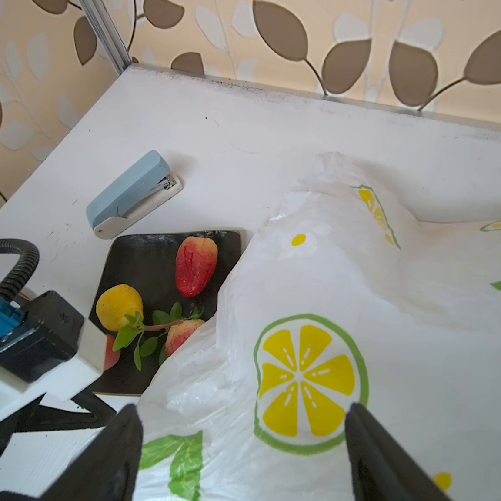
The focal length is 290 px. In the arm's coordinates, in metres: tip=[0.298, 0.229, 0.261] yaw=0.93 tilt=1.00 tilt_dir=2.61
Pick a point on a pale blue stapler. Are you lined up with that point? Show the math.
Pale blue stapler: at (131, 202)
Going straight down, the gripper lands at: (280, 429)
Gap right in the picture ≈ -0.201 m
Gap up in the picture ≈ 0.285 m
Picture right, in the arm's axes = (cos(yaw), sin(yaw)) = (cos(0.93), sin(0.93)) = (0.598, 0.802)
Picture up, in the arm's axes = (-sin(yaw), cos(yaw)) = (-0.802, 0.598)
Move = gap right * picture right + gap up * picture up = -0.201 * (0.598, 0.802) + 0.285 * (-0.802, 0.598) = (-0.349, 0.009) m
New position = tip + move = (0.298, 0.229) + (-0.349, 0.009) = (-0.051, 0.238) m
Distance to move = sqrt((-0.349)^2 + 0.009^2) = 0.349 m
Lined up (within 0.02 m)? 0.349 >= 0.02, so no
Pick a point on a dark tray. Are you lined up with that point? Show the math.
Dark tray: at (141, 263)
Going straight down, the gripper lands at: (280, 429)
Gap right in the picture ≈ -0.180 m
Gap up in the picture ≈ 0.195 m
Picture right, in the arm's axes = (cos(yaw), sin(yaw)) = (cos(0.93), sin(0.93)) = (0.598, 0.802)
Picture up, in the arm's axes = (-sin(yaw), cos(yaw)) = (-0.802, 0.598)
Move = gap right * picture right + gap up * picture up = -0.180 * (0.598, 0.802) + 0.195 * (-0.802, 0.598) = (-0.264, -0.028) m
New position = tip + move = (0.298, 0.229) + (-0.264, -0.028) = (0.034, 0.201) m
Distance to move = sqrt((-0.264)^2 + (-0.028)^2) = 0.265 m
Lined up (within 0.02 m)? 0.265 >= 0.02, so no
